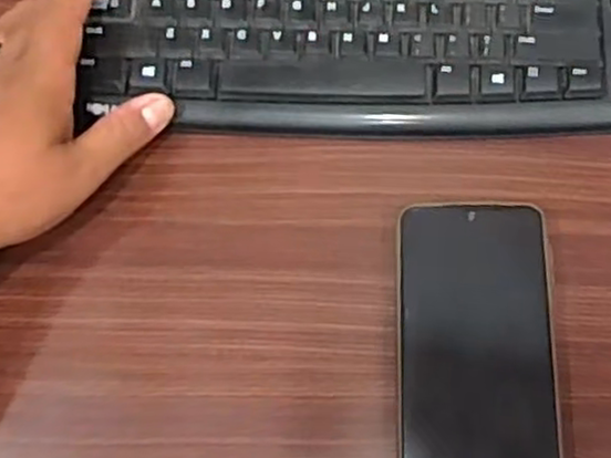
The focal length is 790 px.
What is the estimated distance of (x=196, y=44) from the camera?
0.44 meters

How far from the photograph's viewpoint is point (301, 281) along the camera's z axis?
41.1 cm

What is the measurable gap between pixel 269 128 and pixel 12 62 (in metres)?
0.12

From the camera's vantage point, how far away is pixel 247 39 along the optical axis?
0.44 metres

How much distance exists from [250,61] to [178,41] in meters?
0.04

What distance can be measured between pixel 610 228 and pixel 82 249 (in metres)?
0.28

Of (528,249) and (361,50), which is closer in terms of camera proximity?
(528,249)

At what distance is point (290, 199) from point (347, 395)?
0.11 metres

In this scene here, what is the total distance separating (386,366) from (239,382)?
2.86 inches

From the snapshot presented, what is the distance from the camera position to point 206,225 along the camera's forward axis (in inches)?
16.86

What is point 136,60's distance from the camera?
44.4cm

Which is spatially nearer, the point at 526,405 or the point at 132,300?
the point at 526,405

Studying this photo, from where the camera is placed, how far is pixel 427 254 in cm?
39.4

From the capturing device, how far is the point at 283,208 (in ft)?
1.40

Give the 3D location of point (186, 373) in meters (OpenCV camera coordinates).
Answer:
(-0.056, 0.071, 0.407)

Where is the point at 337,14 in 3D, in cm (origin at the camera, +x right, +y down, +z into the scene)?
(1.8, -11.7, 43.8)

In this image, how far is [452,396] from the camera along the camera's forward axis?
37.0 cm

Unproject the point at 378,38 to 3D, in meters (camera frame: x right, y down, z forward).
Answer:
(0.040, -0.104, 0.432)

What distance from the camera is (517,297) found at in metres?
0.38

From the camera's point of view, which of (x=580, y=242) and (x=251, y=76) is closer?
(x=580, y=242)

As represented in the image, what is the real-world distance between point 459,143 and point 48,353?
0.765ft
